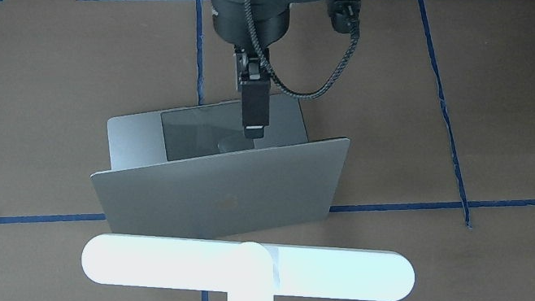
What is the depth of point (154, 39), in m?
0.96
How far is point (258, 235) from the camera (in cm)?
82.4
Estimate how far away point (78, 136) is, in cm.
87.8
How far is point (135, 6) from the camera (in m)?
0.98
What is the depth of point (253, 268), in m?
0.45
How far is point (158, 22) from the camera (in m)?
0.97
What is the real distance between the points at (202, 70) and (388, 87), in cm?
31.2
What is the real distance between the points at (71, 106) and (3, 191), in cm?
16.6
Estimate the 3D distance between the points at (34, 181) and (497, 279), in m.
0.70
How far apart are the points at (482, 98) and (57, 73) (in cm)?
70.6
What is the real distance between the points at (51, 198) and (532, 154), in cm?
75.2
